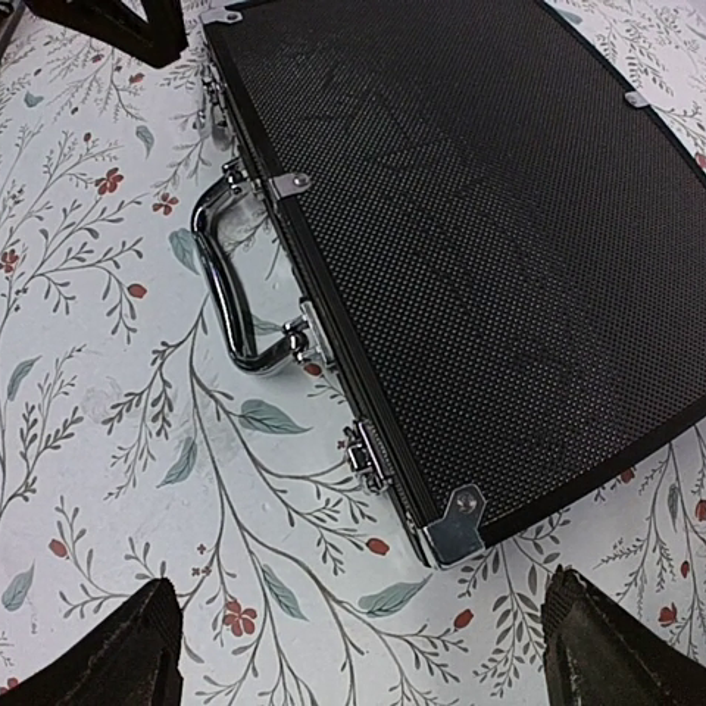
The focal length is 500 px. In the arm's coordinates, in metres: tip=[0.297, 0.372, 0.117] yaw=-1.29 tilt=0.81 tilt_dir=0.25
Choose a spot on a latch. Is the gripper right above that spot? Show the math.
Latch: at (365, 446)
Where the gripper would land: (355, 571)
Gap right in the picture ≈ 0.004 m
Gap up in the picture ≈ 0.046 m
Picture right, in the arm's axes = (cos(yaw), sin(yaw)) = (cos(-1.29), sin(-1.29)) = (0.277, -0.961)
Picture up, in the arm's axes = (-sin(yaw), cos(yaw)) = (0.961, 0.277)
Move = gap right × picture right + gap up × picture up = 0.004 × (0.277, -0.961) + 0.046 × (0.961, 0.277) = (0.045, 0.009) m
Target = tip + move = (0.297, 0.372) + (0.045, 0.009) = (0.342, 0.381) m
Distance to move = √(0.045² + 0.009²) = 0.046 m
Lined up (within 0.02 m)? 0.046 ≥ 0.02, so no
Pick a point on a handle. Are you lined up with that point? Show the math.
Handle: at (225, 281)
Where the gripper would land: (355, 571)
Gap right in the picture ≈ -0.058 m
Gap up in the picture ≈ 0.130 m
Picture right, in the arm's axes = (cos(yaw), sin(yaw)) = (cos(-1.29), sin(-1.29)) = (0.277, -0.961)
Picture up, in the arm's axes = (-sin(yaw), cos(yaw)) = (0.961, 0.277)
Move = gap right × picture right + gap up × picture up = -0.058 × (0.277, -0.961) + 0.130 × (0.961, 0.277) = (0.109, 0.092) m
Target = tip + move = (0.297, 0.372) + (0.109, 0.092) = (0.406, 0.464) m
Distance to move = √(0.109² + 0.092²) = 0.143 m
Lined up (within 0.02 m)? 0.143 ≥ 0.02, so no
